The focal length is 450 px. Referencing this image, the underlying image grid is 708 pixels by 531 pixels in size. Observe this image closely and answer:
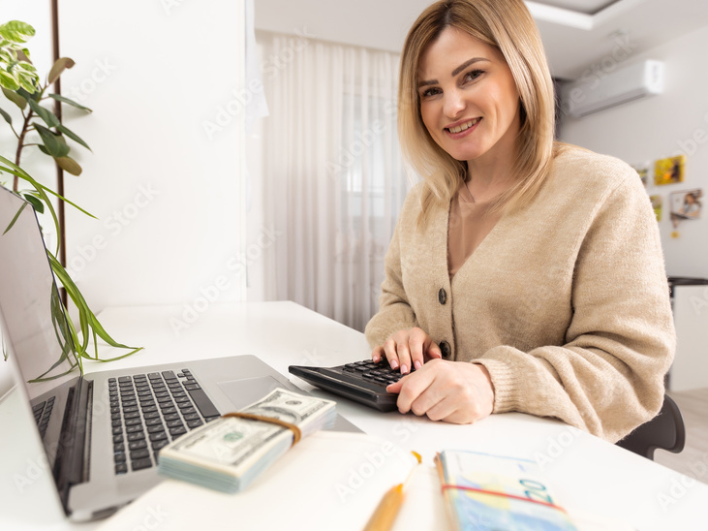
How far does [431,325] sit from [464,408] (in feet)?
1.44

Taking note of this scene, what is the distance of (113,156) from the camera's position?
1345 millimetres

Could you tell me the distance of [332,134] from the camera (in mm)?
3262

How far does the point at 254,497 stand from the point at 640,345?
617 millimetres

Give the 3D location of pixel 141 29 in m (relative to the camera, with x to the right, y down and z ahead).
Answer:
(-0.66, -0.73, 1.37)

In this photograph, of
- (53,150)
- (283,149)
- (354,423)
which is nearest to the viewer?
(354,423)

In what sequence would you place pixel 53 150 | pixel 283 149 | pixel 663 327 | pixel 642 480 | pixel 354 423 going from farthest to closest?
pixel 283 149, pixel 53 150, pixel 663 327, pixel 354 423, pixel 642 480

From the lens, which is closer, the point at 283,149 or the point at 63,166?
the point at 63,166

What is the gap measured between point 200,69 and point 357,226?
205 centimetres

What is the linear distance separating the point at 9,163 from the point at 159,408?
0.34 meters

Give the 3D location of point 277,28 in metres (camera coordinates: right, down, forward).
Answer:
(-0.51, -1.55, 2.98)

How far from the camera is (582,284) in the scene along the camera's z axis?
0.75m

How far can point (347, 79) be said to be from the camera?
3331 mm

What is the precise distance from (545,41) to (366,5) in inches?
55.1

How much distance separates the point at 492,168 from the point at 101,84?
116 centimetres

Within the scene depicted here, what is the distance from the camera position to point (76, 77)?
4.29 feet

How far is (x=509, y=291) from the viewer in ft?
2.67

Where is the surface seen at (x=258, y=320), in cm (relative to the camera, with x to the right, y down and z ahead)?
(-26, 14, 117)

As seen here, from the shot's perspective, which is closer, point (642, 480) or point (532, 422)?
point (642, 480)

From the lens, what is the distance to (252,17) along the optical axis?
1631 mm

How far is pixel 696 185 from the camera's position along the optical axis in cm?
328

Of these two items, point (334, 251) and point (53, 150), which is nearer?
point (53, 150)

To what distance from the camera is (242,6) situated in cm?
150
